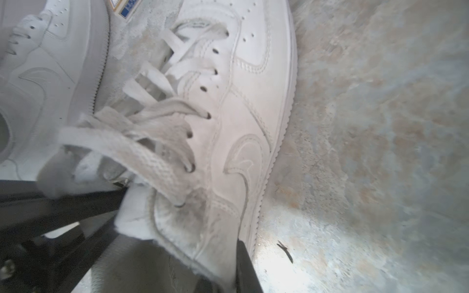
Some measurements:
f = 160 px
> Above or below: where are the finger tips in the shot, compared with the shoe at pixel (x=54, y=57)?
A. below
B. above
A
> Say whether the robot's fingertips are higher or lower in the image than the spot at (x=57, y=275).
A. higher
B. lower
A
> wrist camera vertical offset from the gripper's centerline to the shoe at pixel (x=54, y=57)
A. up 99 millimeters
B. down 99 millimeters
A
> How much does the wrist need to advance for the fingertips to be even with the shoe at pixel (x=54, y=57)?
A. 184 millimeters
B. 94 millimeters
A
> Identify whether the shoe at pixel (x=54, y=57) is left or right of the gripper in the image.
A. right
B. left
B
